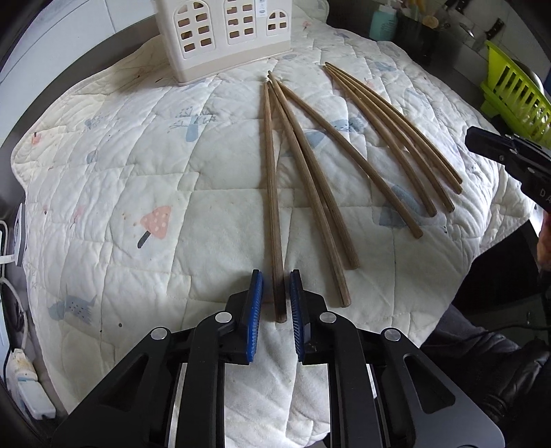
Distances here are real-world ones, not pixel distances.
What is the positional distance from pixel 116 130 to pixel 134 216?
152 millimetres

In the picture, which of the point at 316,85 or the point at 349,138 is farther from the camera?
the point at 316,85

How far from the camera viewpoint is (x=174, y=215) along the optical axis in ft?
0.464

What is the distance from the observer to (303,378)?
99 mm

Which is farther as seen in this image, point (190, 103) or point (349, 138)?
point (190, 103)

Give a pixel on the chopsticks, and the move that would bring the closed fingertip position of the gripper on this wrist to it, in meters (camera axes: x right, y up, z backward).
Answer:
[272, 193], offset (-0.003, 0.055, -0.016)

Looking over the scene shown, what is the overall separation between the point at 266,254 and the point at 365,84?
0.822 feet

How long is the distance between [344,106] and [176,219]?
0.195 m

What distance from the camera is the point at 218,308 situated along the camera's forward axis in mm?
117

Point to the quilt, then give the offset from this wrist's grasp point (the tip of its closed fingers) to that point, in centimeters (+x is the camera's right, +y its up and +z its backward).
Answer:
(145, 179), offset (-11.4, 7.2, -2.5)

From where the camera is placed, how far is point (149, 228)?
13.7cm

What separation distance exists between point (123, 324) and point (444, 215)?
0.871 feet

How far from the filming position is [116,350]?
3.85 inches

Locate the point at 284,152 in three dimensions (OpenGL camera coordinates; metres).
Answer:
(0.006, 0.056, -0.165)

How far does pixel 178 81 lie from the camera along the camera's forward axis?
223 mm

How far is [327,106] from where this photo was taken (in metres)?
0.192

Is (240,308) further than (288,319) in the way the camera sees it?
No

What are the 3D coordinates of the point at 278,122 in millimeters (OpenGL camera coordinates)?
(1, 92, -180)

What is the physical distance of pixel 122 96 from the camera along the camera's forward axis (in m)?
0.230
